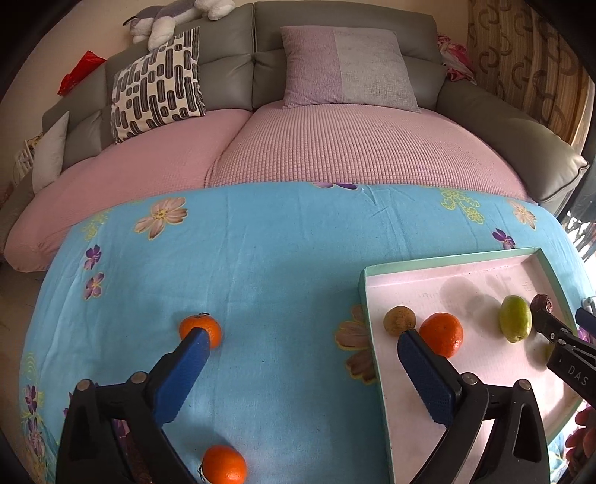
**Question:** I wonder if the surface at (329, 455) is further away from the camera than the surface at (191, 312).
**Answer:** no

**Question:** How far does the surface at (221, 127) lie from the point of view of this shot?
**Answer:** 53.4 centimetres

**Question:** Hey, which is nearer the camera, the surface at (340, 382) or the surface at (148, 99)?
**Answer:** the surface at (340, 382)

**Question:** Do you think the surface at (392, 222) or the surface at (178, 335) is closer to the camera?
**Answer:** the surface at (178, 335)

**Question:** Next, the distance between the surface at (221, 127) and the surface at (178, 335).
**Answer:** 58.3 centimetres

